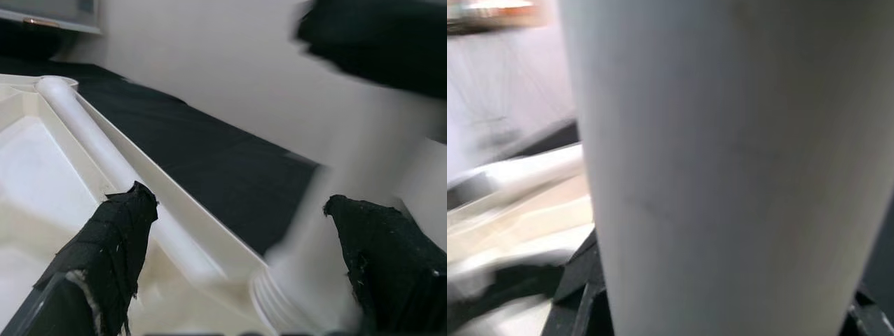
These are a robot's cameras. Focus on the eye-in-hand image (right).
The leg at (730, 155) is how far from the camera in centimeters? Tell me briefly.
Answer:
4.5cm or so.
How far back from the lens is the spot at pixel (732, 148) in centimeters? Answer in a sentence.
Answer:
That's 4.5cm.
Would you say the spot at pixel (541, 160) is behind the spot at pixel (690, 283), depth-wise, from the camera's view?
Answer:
yes
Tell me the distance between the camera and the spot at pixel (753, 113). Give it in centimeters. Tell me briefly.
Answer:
Maybe 4.2cm.
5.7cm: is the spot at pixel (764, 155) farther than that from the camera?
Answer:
no
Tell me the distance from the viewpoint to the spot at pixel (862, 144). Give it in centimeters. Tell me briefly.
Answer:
4.5cm.
